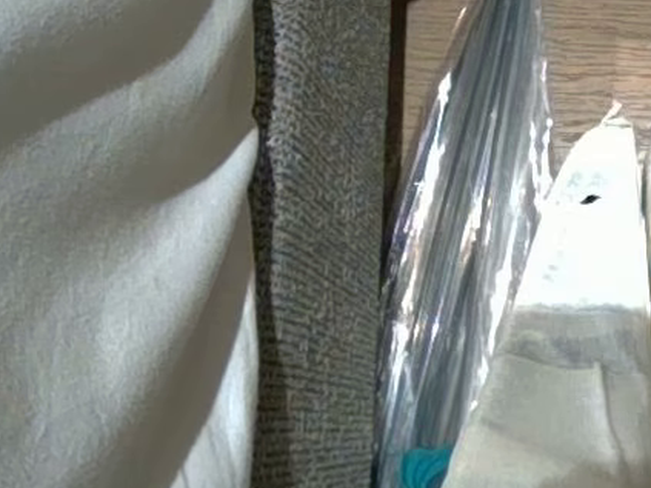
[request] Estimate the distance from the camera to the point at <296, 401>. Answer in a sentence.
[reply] It's 394 mm away.
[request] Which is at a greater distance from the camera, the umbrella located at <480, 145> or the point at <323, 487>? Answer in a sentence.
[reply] The umbrella located at <480, 145> is further.
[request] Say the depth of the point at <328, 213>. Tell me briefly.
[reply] Approximately 437 mm.
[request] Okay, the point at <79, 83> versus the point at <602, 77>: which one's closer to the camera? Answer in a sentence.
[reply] The nearer one is the point at <79, 83>.
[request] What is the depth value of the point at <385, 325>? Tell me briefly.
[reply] Looks like 611 mm.
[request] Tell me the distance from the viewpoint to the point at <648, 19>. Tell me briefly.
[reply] 663 mm, roughly.
